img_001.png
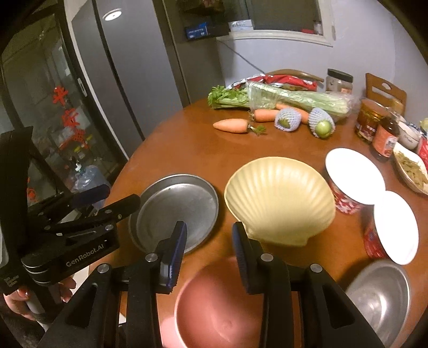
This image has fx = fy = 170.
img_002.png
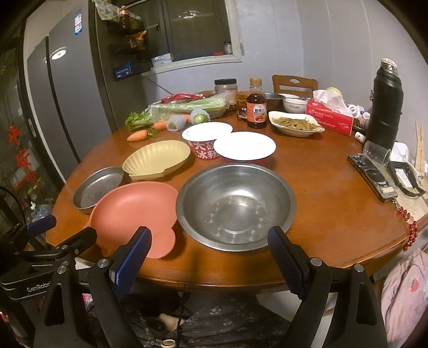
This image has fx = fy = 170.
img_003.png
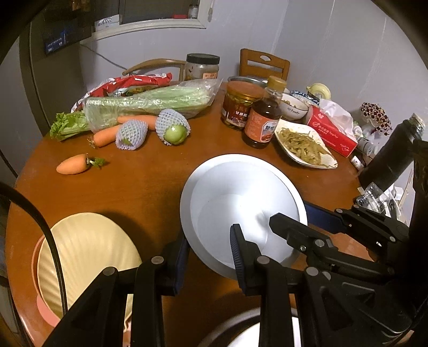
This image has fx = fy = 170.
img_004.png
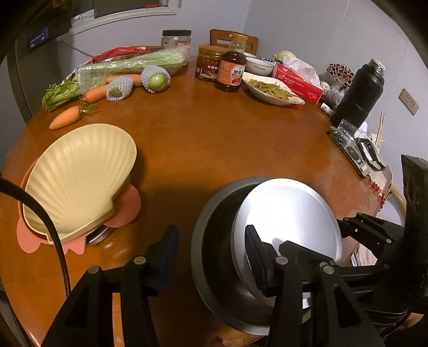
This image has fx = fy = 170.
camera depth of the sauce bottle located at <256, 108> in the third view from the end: 42.3 centimeters
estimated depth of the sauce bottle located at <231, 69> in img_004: 29.6 centimeters
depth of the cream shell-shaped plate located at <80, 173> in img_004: 15.1 centimeters
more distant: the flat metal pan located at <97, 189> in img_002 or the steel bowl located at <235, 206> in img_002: the flat metal pan
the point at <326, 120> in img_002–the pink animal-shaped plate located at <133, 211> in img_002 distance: 59.9 centimeters
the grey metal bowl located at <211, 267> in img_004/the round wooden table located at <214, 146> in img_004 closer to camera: the grey metal bowl
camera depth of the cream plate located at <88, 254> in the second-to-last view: 14.7 centimeters
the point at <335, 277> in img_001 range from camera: 13.4 centimeters
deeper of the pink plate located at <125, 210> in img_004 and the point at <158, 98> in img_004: the point at <158, 98> in img_004
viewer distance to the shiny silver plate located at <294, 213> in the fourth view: 14.8 centimeters
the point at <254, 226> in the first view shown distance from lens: 19.9 centimeters
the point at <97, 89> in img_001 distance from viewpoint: 97.7 centimeters
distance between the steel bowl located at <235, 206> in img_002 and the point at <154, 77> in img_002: 153.0 centimeters
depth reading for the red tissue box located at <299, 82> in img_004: 39.6 centimeters
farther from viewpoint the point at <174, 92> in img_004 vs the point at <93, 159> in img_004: the point at <174, 92> in img_004
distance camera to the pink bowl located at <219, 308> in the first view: 14.1 centimeters
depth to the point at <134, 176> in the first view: 32.4 centimeters
